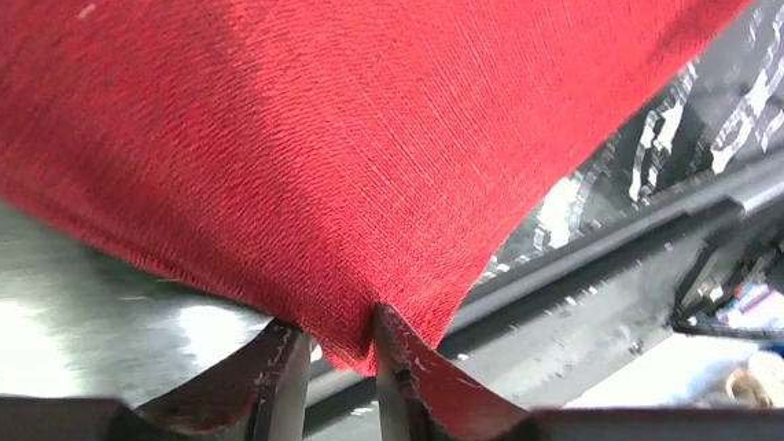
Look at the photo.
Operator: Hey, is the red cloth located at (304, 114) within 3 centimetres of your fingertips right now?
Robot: no
